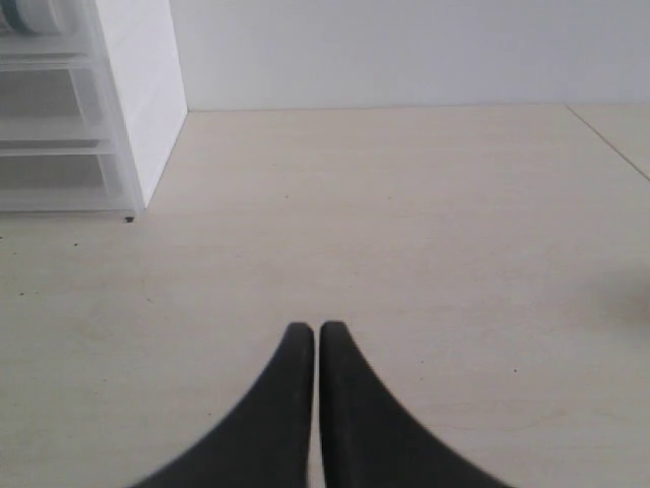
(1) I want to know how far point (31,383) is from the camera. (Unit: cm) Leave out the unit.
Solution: 32.1
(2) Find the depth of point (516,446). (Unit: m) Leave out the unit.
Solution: 0.284
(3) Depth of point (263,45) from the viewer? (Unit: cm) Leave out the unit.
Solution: 61.6
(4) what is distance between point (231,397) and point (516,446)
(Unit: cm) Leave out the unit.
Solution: 16.9
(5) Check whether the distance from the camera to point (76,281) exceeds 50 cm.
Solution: nope
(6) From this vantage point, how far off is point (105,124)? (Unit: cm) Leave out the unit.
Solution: 41.9
